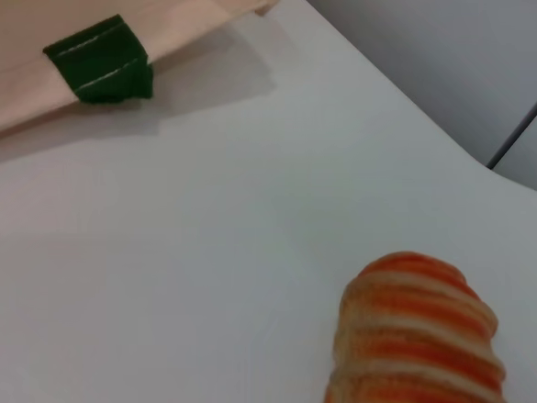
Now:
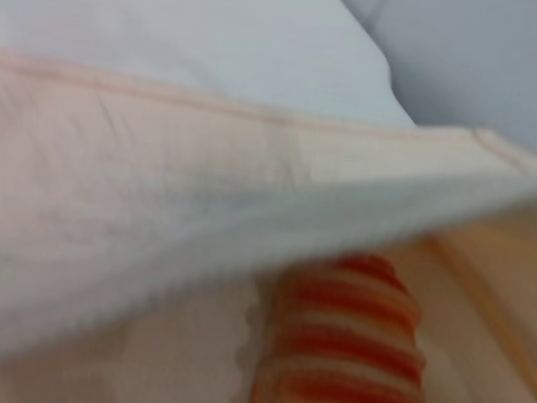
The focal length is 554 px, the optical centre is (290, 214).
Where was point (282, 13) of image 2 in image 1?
out of view
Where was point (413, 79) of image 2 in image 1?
out of view
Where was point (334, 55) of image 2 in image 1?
out of view
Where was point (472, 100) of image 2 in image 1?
out of view
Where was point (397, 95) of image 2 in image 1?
out of view
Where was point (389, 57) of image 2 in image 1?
out of view
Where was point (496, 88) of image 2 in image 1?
out of view
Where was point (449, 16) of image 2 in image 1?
out of view
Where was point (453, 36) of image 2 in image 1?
out of view
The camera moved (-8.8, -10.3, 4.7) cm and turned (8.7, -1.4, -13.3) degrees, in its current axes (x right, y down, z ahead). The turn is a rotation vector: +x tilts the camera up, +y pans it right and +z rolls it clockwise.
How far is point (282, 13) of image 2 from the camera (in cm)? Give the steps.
Same point in image 1: out of view, so can't triangulate
Depth by eye ≈ 43.9 cm
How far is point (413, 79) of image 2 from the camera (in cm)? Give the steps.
Same point in image 1: out of view, so can't triangulate
Depth by eye ≈ 46.5 cm
